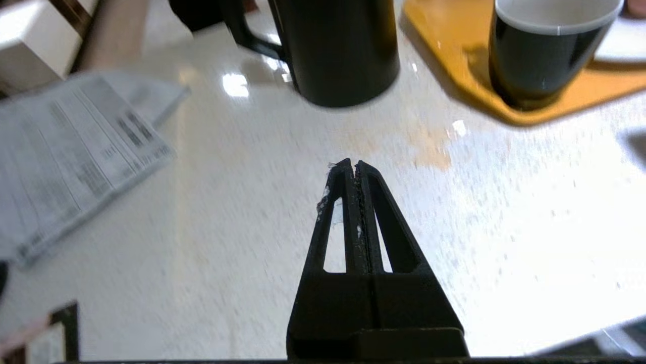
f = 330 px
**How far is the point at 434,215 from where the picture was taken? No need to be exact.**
Around 298 millimetres

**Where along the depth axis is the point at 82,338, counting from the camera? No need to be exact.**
Around 312 millimetres

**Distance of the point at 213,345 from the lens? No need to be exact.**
Around 280 millimetres

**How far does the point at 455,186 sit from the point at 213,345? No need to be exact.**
Around 261 millimetres

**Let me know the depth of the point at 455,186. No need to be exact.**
Around 309 millimetres

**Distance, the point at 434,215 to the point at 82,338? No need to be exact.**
Around 355 millimetres

